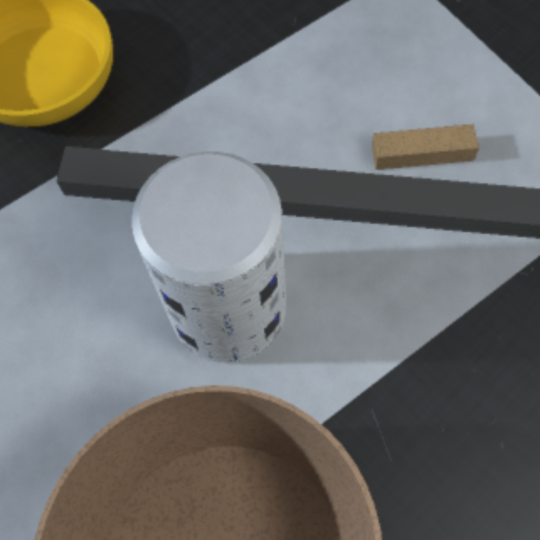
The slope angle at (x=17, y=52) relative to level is 0 degrees.
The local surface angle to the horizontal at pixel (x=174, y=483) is 0 degrees.
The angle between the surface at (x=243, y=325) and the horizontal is 90 degrees.
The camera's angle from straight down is 23 degrees.
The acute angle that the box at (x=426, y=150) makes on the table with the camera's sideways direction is 5 degrees.
